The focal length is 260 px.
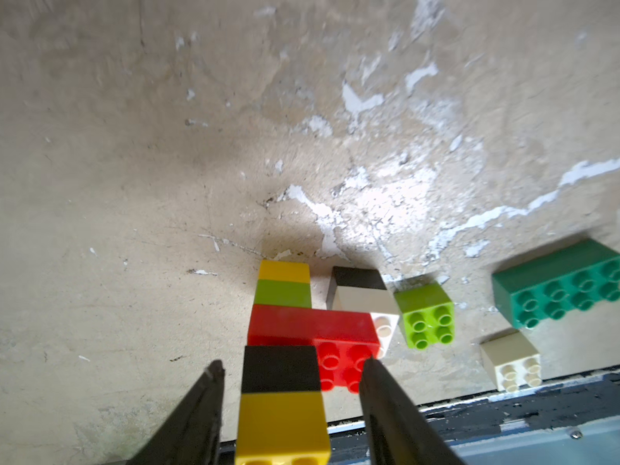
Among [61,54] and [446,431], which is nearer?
[61,54]

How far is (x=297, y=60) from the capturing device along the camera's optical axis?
0.398ft

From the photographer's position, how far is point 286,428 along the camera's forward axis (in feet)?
0.30

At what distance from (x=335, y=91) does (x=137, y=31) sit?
0.09 m

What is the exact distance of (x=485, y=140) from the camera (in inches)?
5.65

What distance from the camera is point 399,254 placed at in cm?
17.3

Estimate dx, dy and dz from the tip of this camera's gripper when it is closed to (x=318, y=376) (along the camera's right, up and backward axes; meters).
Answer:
(0.007, -0.006, -0.011)

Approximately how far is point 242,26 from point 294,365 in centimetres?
14.1

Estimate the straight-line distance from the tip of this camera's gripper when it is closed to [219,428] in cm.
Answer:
3.2

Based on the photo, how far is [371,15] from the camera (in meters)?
0.12

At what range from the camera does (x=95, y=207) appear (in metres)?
0.15

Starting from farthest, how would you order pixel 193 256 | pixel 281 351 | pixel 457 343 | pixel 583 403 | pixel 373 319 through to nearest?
pixel 583 403 > pixel 457 343 > pixel 193 256 > pixel 373 319 > pixel 281 351

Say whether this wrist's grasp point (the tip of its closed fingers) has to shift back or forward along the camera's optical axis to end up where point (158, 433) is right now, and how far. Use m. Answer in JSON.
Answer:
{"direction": "back", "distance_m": 0.034}

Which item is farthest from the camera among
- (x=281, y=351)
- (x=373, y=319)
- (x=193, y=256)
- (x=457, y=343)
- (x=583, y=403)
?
(x=583, y=403)

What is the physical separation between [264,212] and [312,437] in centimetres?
10.4

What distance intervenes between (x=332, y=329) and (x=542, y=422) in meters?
0.28

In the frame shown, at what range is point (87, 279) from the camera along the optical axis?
169 mm

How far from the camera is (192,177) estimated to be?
14.3 centimetres

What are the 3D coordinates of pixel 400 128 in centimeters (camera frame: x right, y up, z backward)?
(4.7, 5.1, -13.8)

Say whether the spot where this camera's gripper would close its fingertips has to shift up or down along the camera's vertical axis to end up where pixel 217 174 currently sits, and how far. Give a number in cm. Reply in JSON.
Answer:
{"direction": "up", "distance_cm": 7.9}

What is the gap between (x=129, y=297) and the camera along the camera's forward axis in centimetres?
17.8

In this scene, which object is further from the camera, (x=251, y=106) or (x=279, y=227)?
(x=279, y=227)

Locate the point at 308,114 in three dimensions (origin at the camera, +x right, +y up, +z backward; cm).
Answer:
(-0.1, 5.7, -13.2)

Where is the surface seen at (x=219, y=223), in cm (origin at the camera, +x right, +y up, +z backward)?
(-5.5, 0.5, -15.6)

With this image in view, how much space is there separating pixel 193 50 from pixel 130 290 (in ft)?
0.49

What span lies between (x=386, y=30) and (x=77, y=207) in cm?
18.8

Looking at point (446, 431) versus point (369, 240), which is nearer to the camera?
point (369, 240)
